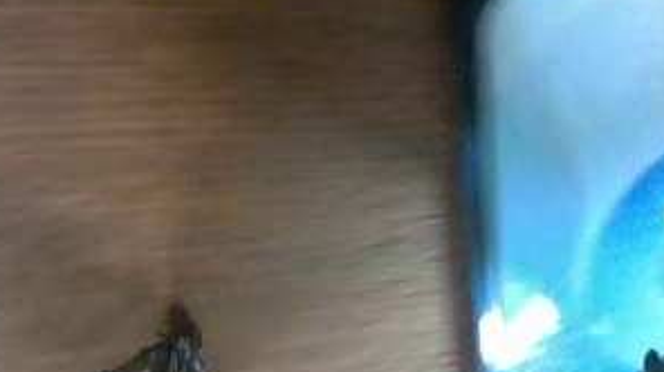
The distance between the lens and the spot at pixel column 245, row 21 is 8 cm.
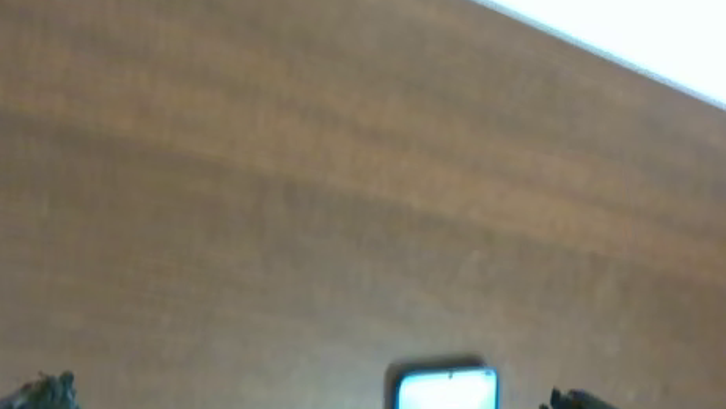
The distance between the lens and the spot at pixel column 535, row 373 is 37 cm.
